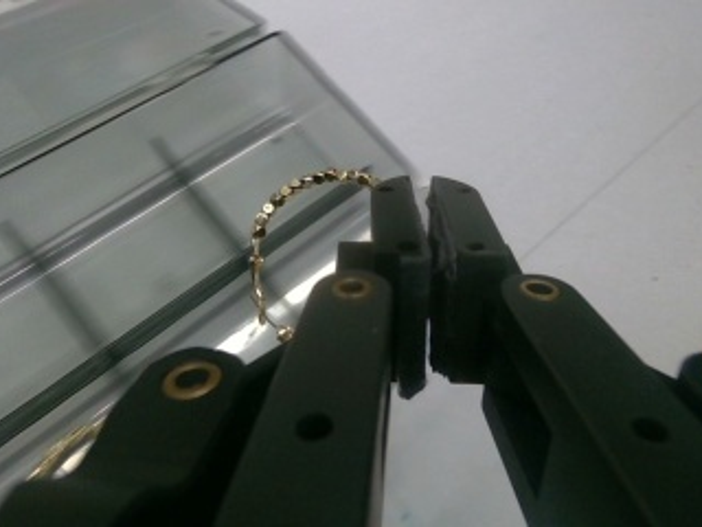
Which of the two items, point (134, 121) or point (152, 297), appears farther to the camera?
point (134, 121)

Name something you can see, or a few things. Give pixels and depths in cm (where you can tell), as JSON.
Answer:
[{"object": "box", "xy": [86, 220], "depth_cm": 19.8}, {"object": "gold bead chain", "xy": [279, 196]}]

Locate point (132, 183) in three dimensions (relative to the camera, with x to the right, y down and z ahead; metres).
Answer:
(-0.091, -0.033, 0.206)

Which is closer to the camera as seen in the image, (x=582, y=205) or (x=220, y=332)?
(x=220, y=332)

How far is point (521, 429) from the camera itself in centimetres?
7.5

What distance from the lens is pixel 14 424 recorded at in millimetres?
170

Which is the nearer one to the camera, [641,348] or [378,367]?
[378,367]

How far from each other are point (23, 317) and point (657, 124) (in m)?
0.312

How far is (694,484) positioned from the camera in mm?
44

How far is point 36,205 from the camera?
0.650 ft

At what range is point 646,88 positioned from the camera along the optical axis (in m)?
0.258

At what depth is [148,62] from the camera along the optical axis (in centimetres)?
22.8

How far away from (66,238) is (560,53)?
0.865 ft

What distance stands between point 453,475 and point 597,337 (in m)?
0.131

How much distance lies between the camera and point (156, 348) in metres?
0.183

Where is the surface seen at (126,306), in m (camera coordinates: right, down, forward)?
(-0.085, 0.016, 0.188)

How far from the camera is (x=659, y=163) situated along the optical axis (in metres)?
0.240

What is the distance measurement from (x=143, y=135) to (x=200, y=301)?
81mm
